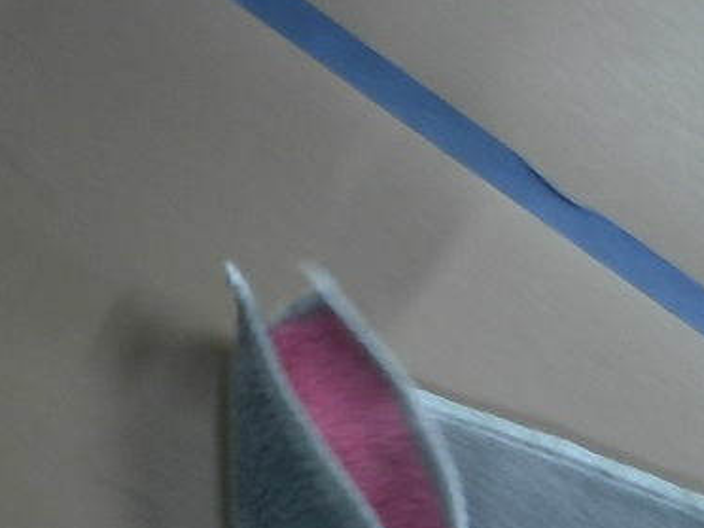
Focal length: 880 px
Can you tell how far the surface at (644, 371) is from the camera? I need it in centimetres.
Roughly 22.6 centimetres from the viewpoint.

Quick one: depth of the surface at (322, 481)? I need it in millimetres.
I'd say 196 millimetres.

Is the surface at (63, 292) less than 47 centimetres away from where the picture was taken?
yes

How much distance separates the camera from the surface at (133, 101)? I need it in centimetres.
20.5 centimetres.

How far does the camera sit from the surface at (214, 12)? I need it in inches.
It's roughly 8.1 inches from the lens.

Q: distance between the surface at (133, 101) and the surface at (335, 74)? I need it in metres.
I get 0.048 metres.

